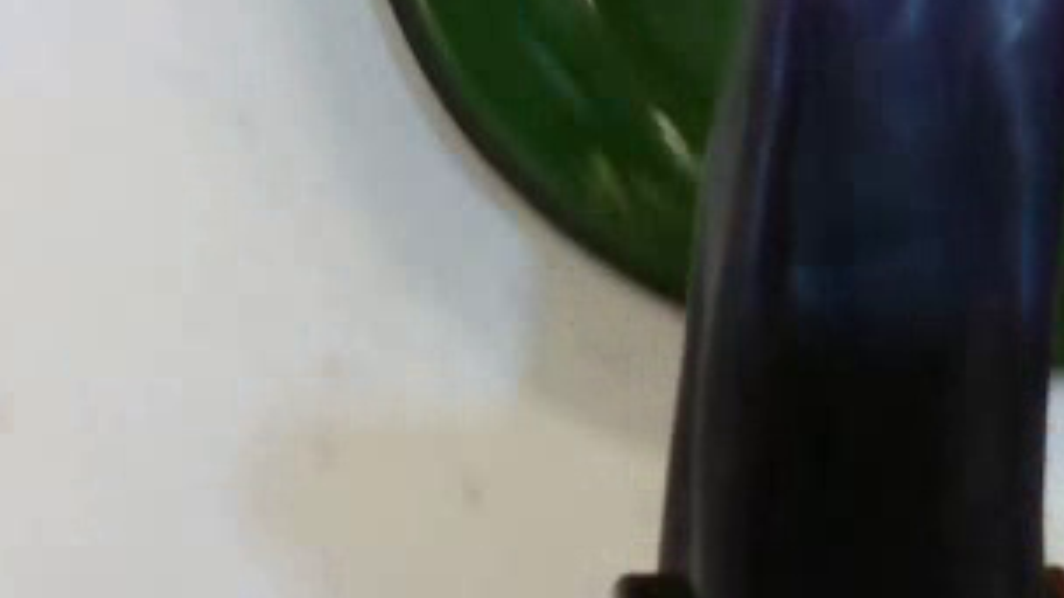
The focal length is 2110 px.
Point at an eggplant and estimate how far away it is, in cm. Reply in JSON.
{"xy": [855, 498], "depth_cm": 16.4}
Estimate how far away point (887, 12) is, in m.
0.16
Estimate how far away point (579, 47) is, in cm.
38.0
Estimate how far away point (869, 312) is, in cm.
16.2
